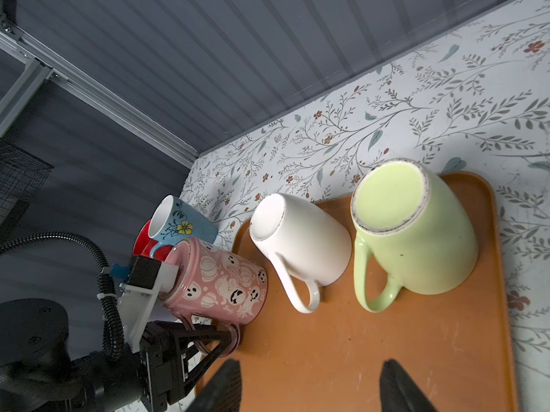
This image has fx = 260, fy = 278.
**Should the photographer's focus distance for the yellow-green mug at (410, 217) be set farther or nearer compared with that for the blue mug at (179, 222)?**
nearer

**To reach the yellow-green mug at (410, 217) from the image centre, should the gripper move away from or towards the image's left edge?**
away from

**With x increasing to the right across the image, is the x-coordinate of the yellow-green mug at (410, 217) less than that of the pink mug at (220, 289)?**
no

**In a Cartesian frame with y pointing up over the image, would subtracting the y of the pink mug at (220, 289) from the y of the blue mug at (179, 222) give a negative or positive number?**
positive

**Treating the image as a 2D array with row 0 at the bottom, is the blue mug at (179, 222) in a lower-numbered row than the pink mug at (220, 289)?**
no

**Which would a lidar pulse from the camera bounce back from sooner: the blue mug at (179, 222) or the yellow-green mug at (410, 217)?**
the yellow-green mug

